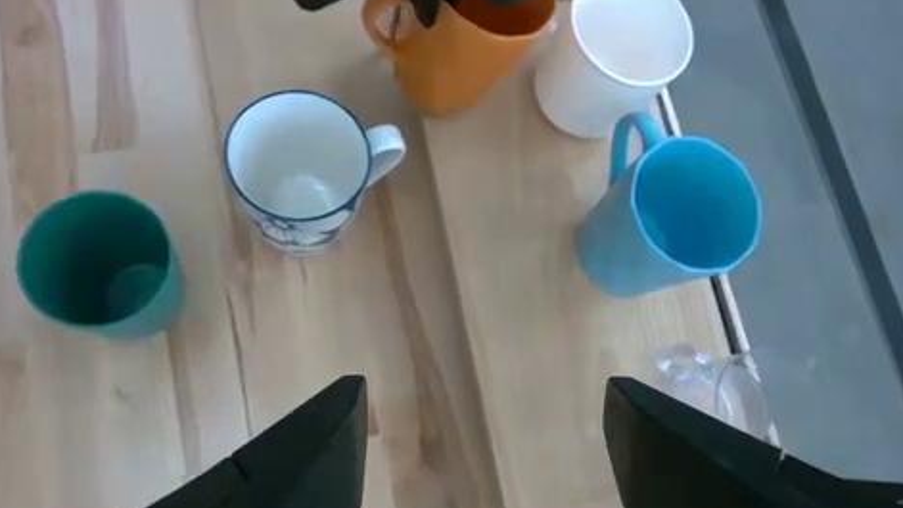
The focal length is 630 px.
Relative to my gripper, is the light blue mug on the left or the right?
Relative to the gripper, the light blue mug is on the right.
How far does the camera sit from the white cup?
Along the camera's viewing axis, the white cup is 40.6 cm out.
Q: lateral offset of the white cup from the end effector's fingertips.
Lining my fingers up with the white cup takes a sideways move of 11.1 cm to the right.
